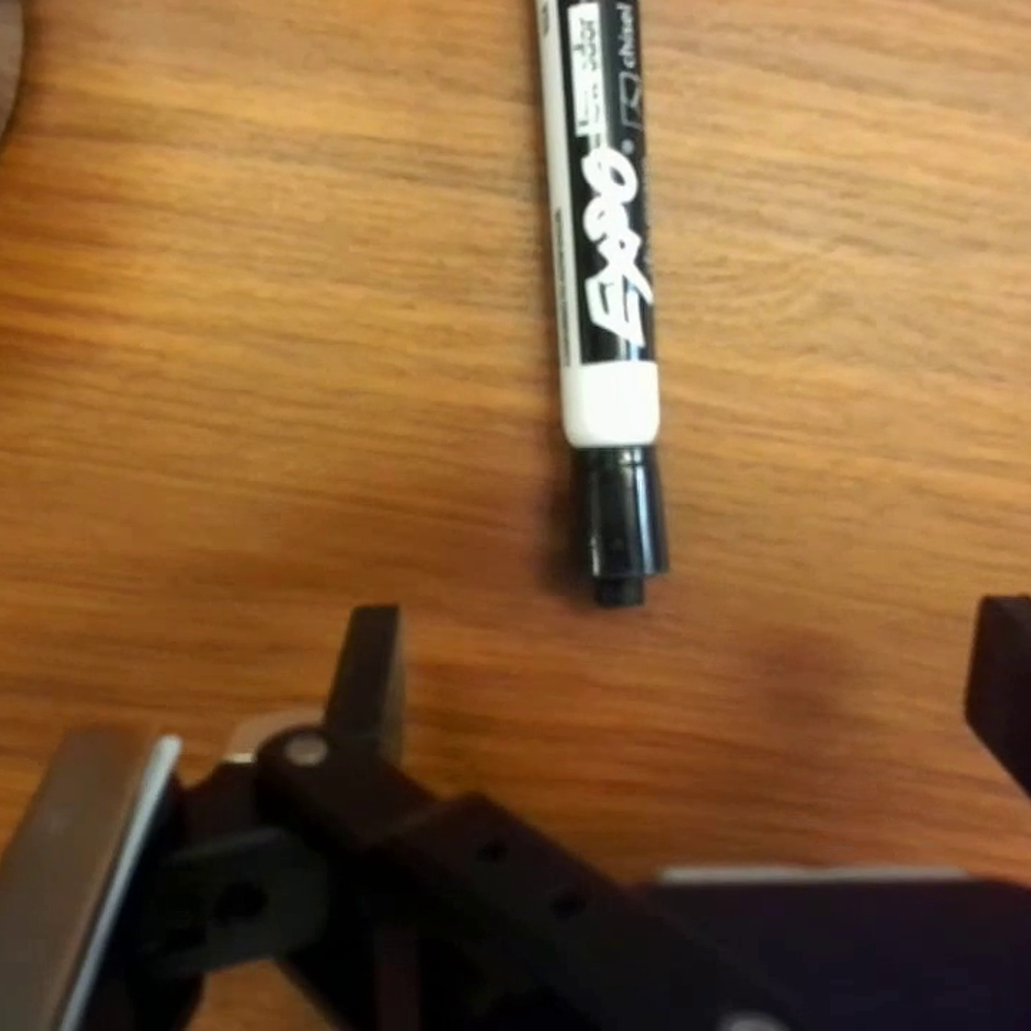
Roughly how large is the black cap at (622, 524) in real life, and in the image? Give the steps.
Physical span ≈ 2.9 cm
Edge pixels: (614, 449), (631, 604)
Span in pixels = √((631 − 614)² + (604 − 449)²) = 156 px
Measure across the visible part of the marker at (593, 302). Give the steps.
Physical span ≈ 1.7 cm
Edge pixels: (555, 305), (652, 298)
Span in pixels = √((652 − 555)² + (305 − 298)²) = 97 px
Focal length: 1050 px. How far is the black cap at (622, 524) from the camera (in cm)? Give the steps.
Depth = focal length × physical span ÷ span in pixels = 1050 × 2.9 ÷ 156 = 19.5 cm
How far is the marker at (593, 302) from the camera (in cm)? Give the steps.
Depth = focal length × physical span ÷ span in pixels = 1050 × 1.7 ÷ 97 = 18.4 cm
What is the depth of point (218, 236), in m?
0.197
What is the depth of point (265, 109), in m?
0.196
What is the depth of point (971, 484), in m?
0.201
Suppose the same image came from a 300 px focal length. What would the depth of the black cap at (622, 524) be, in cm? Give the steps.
Depth = focal length × physical span ÷ span in pixels = 300 × 2.9 ÷ 156 = 5.6 cm
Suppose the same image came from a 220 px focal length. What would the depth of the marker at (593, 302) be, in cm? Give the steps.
Depth = focal length × physical span ÷ span in pixels = 220 × 1.7 ÷ 97 = 3.9 cm
